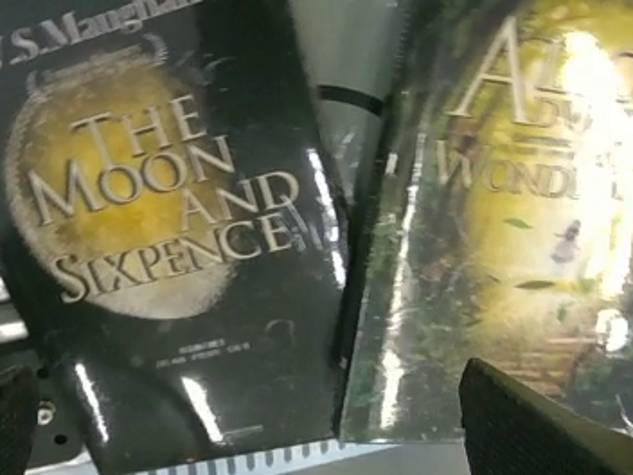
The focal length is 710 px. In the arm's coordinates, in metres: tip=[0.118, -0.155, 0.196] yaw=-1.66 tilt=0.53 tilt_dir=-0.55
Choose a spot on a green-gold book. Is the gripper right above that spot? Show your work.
Green-gold book: at (596, 2)
Spot straight below the gripper: (159, 188)
Error right in the image ≈ 0.153 m
Error up in the image ≈ 0.067 m
Image right, in the arm's axes = (cos(yaw), sin(yaw)) = (cos(-1.66), sin(-1.66)) = (-0.089, -0.996)
Image up, in the arm's axes = (-sin(yaw), cos(yaw)) = (0.996, -0.089)
Move = error right × image right + error up × image up = 0.153 × (-0.089, -0.996) + 0.067 × (0.996, -0.089) = (0.053, -0.158) m
Goal = tip + move = (0.118, -0.155) + (0.053, -0.158) = (0.171, -0.313) m
Length of the move = √(0.053² + (-0.158)²) = 0.167 m
Lined up (within 0.02 m)? 0.167 ≥ 0.02, so no
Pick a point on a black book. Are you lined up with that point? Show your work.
Black book: at (117, 110)
Spot straight below the gripper: (159, 188)
Error right in the image ≈ -0.013 m
Error up in the image ≈ 0.030 m
Image right, in the arm's axes = (cos(yaw), sin(yaw)) = (cos(-1.66), sin(-1.66)) = (-0.089, -0.996)
Image up, in the arm's axes = (-sin(yaw), cos(yaw)) = (0.996, -0.089)
Move = error right × image right + error up × image up = -0.013 × (-0.089, -0.996) + 0.030 × (0.996, -0.089) = (0.031, 0.010) m
Goal = tip + move = (0.118, -0.155) + (0.031, 0.010) = (0.149, -0.145) m
Length of the move = √(0.031² + 0.010²) = 0.033 m
Lined up (within 0.02 m)? 0.033 ≥ 0.02, so no
